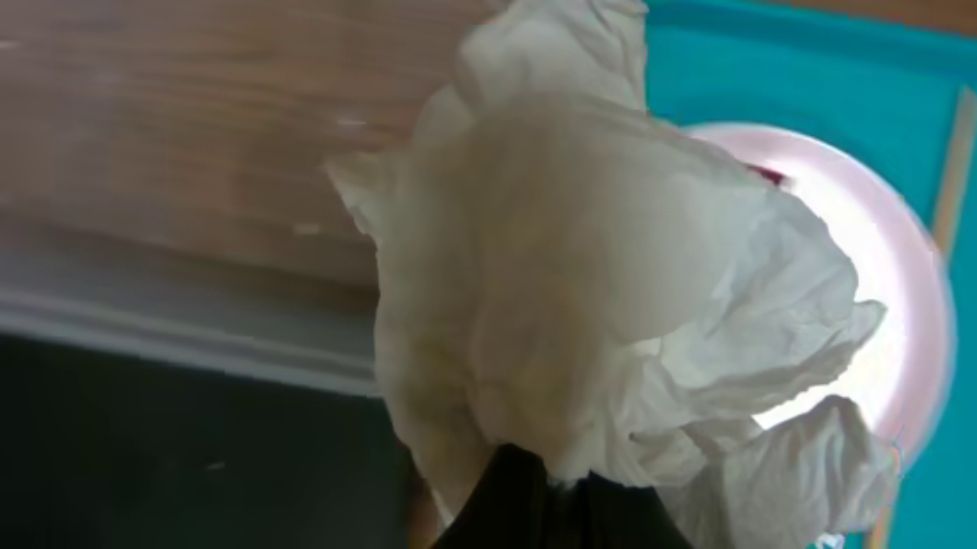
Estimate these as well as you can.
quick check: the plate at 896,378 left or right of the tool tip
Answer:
Hmm, right.
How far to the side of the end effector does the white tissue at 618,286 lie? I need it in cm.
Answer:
Approximately 0.9 cm to the right.
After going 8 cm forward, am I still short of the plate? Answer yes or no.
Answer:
Yes.
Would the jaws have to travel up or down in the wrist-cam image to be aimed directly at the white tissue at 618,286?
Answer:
Looks like up.
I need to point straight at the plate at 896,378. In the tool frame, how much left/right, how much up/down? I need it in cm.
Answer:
Move the gripper 14.9 cm to the right and 10.0 cm down.
